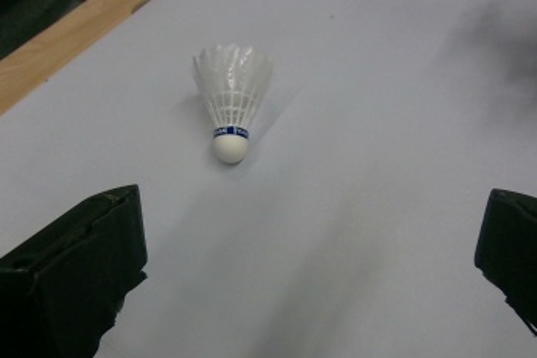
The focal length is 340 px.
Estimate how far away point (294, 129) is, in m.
0.27
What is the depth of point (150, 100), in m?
0.29
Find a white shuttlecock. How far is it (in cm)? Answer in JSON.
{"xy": [231, 72], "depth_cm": 24.5}
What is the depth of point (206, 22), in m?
0.34
